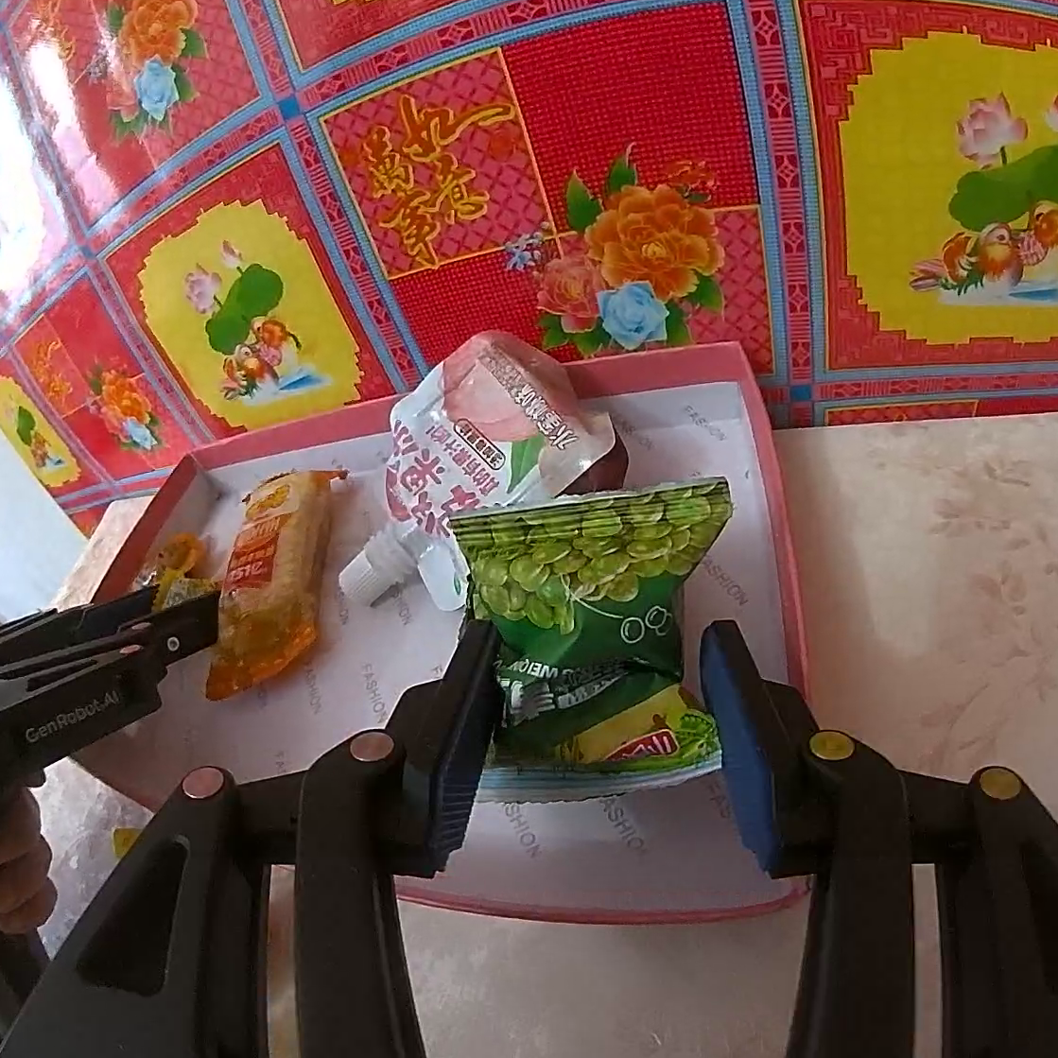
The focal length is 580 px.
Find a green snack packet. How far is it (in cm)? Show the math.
Pixel: (576, 579)
Edge pixels: (588, 496), (624, 771)
Apparent size = √((624 − 588)² + (771 − 496)²) = 277 px
True size ≈ 5.2 cm
Depth = focal length × true size ÷ apparent size = 580 × 5.2 ÷ 277 = 10.9 cm
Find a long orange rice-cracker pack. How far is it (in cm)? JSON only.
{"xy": [271, 583], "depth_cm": 17.5}
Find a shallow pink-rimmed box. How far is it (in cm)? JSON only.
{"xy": [650, 857], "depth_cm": 11.2}
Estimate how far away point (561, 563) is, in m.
0.11
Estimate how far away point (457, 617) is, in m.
0.17
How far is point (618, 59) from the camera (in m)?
0.13
